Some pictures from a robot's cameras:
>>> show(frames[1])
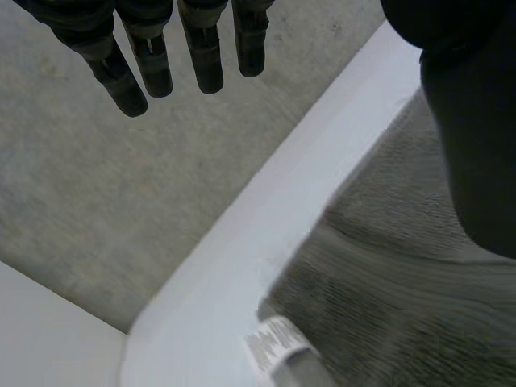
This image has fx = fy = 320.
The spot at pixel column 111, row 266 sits 0.614 meters from the camera.
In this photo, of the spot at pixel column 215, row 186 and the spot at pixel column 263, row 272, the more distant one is the spot at pixel column 215, row 186.
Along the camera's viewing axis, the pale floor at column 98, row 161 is 0.584 meters out.
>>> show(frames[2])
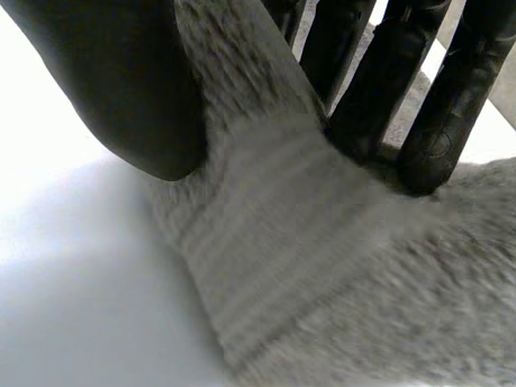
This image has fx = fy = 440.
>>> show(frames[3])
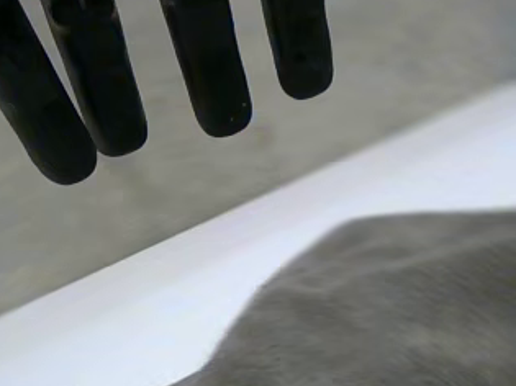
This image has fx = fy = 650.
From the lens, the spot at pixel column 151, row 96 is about 0.748 meters away.
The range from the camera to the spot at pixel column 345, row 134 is 0.870 meters.
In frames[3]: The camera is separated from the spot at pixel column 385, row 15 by 0.887 meters.
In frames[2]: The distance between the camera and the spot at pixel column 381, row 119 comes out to 0.120 meters.
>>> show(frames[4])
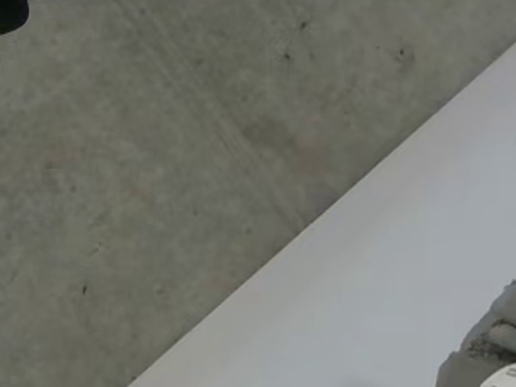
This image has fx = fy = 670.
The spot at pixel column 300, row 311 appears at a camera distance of 0.510 meters.
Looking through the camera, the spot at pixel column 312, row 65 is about 0.709 meters away.
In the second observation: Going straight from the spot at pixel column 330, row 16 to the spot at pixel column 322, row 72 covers 0.018 meters.
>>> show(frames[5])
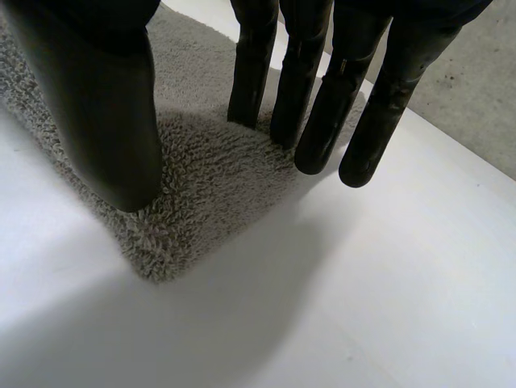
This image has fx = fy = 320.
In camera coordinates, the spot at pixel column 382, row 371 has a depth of 0.136 meters.
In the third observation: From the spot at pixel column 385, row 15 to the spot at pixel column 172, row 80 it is 0.321 meters.
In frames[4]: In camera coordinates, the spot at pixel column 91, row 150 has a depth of 0.642 meters.
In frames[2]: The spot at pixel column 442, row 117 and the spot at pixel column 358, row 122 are 0.022 meters apart.
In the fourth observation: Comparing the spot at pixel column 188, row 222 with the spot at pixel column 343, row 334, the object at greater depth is the spot at pixel column 188, row 222.
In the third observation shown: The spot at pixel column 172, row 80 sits 0.758 meters from the camera.
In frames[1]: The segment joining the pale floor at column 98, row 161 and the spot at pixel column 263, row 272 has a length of 0.403 meters.
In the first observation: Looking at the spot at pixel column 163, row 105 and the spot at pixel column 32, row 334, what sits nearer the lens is the spot at pixel column 32, row 334.
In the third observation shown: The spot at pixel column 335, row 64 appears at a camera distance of 0.856 meters.
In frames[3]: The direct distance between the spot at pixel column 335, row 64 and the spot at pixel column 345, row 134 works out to 0.093 meters.
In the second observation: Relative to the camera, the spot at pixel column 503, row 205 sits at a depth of 0.113 meters.
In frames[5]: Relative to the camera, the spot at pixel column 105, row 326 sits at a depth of 0.104 meters.
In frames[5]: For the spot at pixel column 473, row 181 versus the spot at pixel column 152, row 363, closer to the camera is the spot at pixel column 152, row 363.
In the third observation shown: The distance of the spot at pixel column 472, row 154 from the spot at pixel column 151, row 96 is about 0.360 meters.
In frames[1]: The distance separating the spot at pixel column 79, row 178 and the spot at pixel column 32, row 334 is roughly 0.266 meters.
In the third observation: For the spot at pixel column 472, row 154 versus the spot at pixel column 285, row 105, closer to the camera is the spot at pixel column 472, row 154.
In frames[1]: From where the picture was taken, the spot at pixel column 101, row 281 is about 0.613 meters away.
